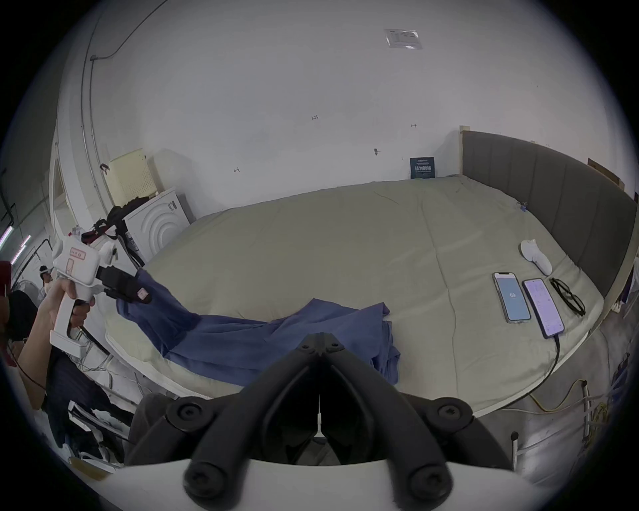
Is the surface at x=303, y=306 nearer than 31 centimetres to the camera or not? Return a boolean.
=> False
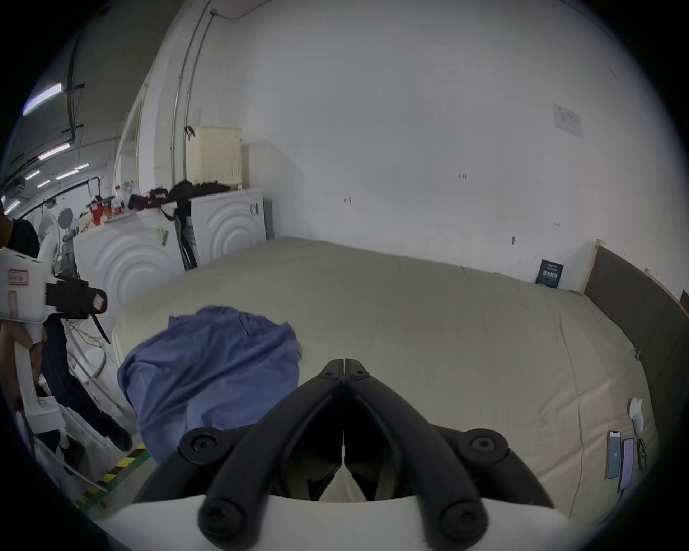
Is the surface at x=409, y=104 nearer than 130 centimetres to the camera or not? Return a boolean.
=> True
